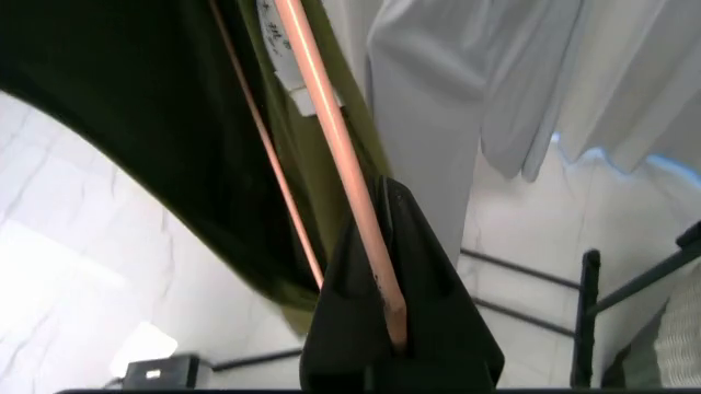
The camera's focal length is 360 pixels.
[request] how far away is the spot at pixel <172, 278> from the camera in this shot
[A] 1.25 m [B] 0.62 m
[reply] [A] 1.25 m
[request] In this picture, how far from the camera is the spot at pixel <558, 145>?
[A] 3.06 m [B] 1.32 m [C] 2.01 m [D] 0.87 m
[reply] [B] 1.32 m
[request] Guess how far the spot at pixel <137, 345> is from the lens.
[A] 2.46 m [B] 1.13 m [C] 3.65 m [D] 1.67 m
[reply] [B] 1.13 m
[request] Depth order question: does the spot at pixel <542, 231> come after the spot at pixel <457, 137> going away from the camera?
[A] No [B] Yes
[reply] [B] Yes
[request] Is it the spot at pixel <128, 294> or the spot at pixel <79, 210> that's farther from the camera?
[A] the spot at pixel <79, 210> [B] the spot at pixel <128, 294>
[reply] [A] the spot at pixel <79, 210>
